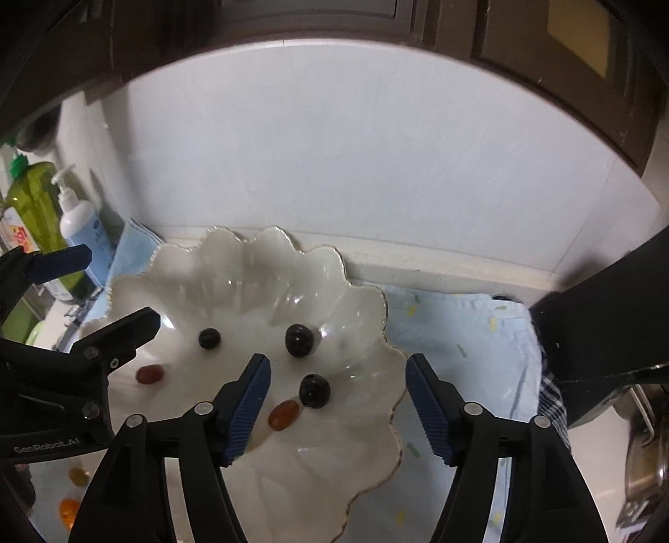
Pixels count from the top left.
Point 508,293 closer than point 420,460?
No.
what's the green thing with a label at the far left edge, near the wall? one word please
bottle
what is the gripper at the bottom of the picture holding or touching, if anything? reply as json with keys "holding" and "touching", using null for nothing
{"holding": null, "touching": null}
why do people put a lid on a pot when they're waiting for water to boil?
the lid traps heat and steam, so the water boils faster.
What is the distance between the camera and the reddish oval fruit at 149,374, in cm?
18.5cm.
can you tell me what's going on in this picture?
black robot grippers are positioned over a scalloped white dish with a few dark round and reddish oval fruits in it, on a light blue cloth by a white wall.
